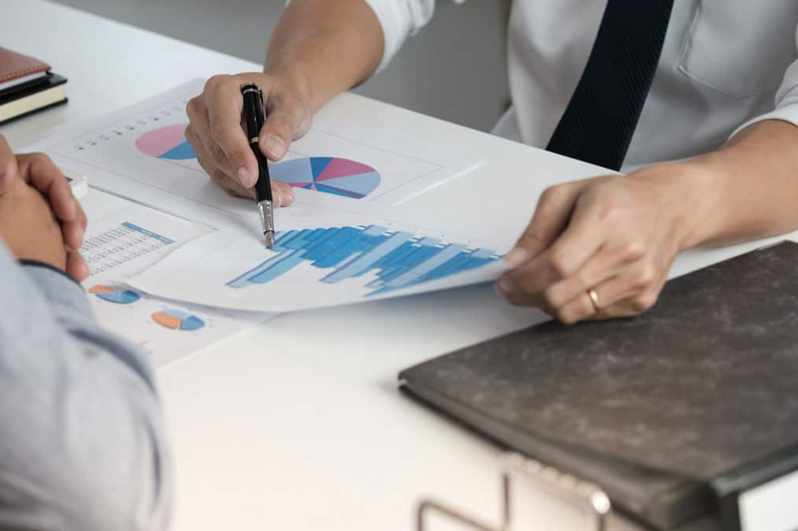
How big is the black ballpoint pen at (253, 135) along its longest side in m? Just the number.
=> 0.13
